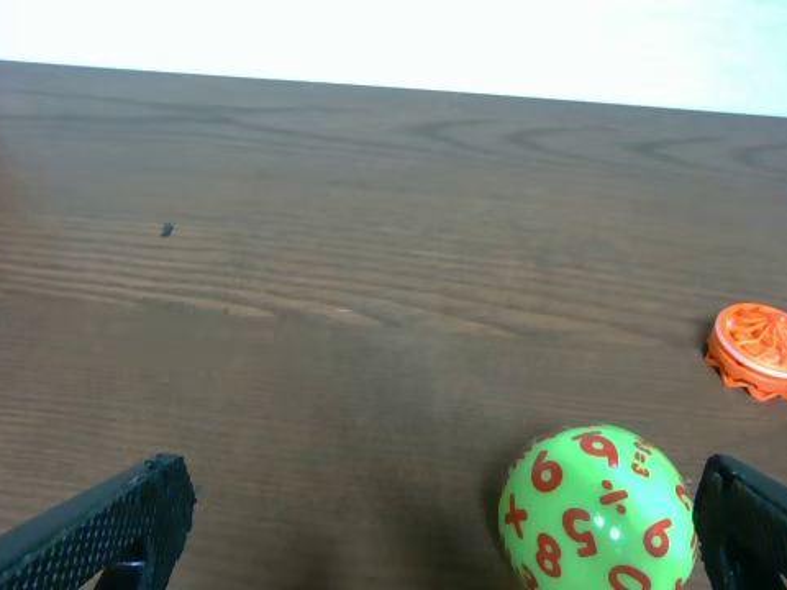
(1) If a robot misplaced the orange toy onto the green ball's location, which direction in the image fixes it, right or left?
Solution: right
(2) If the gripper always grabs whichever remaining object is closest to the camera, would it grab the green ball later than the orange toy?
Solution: no
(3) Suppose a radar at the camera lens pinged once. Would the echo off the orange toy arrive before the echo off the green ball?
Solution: no
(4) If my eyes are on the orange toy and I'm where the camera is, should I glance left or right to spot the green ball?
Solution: left
